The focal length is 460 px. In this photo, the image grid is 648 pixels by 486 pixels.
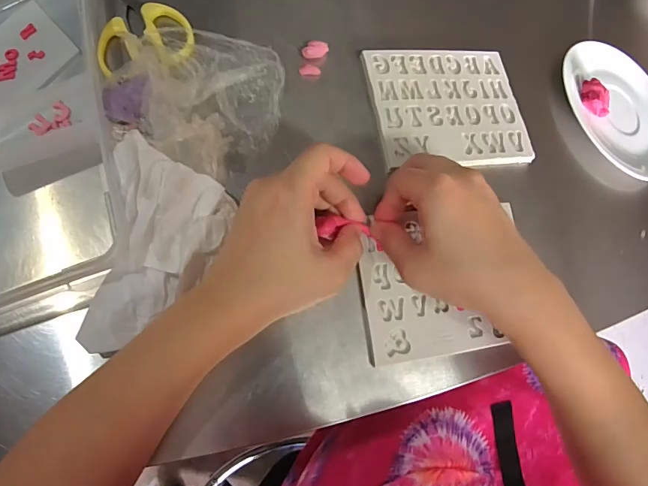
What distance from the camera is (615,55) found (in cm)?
38.3

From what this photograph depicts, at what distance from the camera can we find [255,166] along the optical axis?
323mm

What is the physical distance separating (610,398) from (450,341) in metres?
0.117

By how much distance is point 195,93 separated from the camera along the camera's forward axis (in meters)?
0.303

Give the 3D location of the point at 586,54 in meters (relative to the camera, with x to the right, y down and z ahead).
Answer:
(0.259, -0.192, 0.377)

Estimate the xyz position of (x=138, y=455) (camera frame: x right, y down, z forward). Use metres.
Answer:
(-0.108, 0.122, 0.232)

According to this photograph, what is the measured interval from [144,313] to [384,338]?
0.511 ft

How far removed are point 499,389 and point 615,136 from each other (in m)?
0.299

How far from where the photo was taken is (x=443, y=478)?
0.377 m

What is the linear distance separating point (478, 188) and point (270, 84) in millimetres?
171

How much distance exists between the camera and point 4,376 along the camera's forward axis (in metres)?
0.257

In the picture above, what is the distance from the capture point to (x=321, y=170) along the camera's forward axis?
26.1 centimetres

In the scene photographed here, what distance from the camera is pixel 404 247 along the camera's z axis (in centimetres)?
27.6

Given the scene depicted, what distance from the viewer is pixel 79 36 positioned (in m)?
0.320

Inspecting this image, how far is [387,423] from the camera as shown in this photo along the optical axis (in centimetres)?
41.9

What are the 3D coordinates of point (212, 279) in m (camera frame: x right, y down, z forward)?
(-0.062, 0.020, 0.251)
